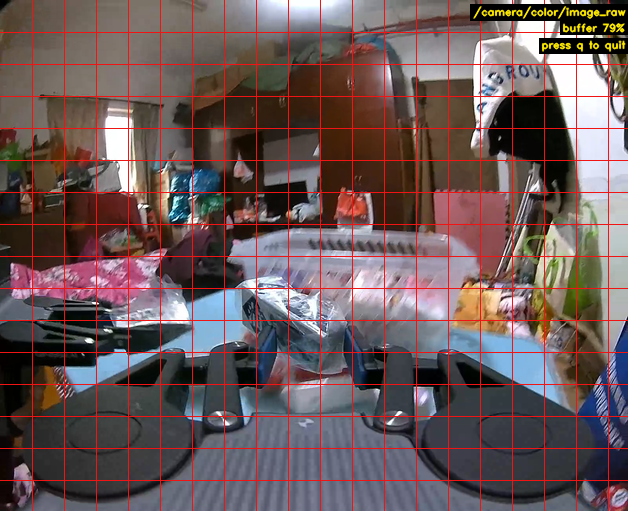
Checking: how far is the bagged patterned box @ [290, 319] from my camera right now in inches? 5.3
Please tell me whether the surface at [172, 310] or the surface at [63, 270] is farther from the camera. surface at [63, 270]
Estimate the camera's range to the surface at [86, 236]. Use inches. 92.5
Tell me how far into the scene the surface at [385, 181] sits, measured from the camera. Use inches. 94.4
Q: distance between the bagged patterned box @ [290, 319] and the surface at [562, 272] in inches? 37.3
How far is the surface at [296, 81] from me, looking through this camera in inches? 102.1
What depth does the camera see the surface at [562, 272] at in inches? 26.0
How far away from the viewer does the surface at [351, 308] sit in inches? 12.1
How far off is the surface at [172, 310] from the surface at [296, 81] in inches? 119.3
